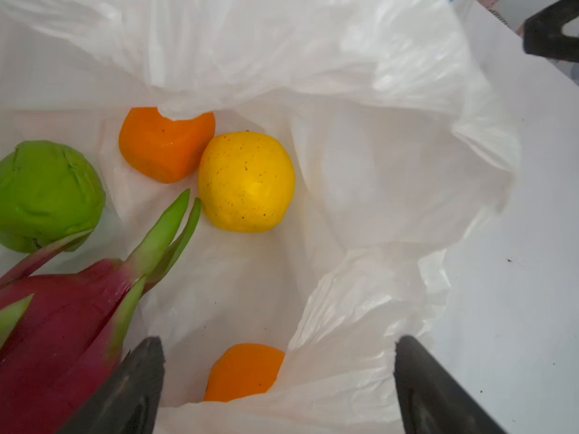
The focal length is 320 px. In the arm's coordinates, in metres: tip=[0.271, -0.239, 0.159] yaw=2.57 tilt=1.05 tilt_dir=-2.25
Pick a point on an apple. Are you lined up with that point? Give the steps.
Apple: at (246, 183)
Where the gripper would land, going straight down: (246, 376)
Gap right in the image ≈ -0.007 m
Gap up in the image ≈ 0.106 m
Image right, in the arm's axes = (cos(yaw), sin(yaw)) = (cos(2.57), sin(2.57)) = (-0.841, 0.541)
Image up, in the arm's axes = (-sin(yaw), cos(yaw)) = (-0.541, -0.841)
Move = gap right · image right + gap up · image up = -0.007 · (-0.841, 0.541) + 0.106 · (-0.541, -0.841) = (-0.051, -0.093) m
Target = tip + move = (0.271, -0.239) + (-0.051, -0.093) = (0.220, -0.332) m
Distance to move = √((-0.051)² + (-0.093)²) = 0.106 m
Lined up (within 0.02 m)? 0.106 ≥ 0.02, so no
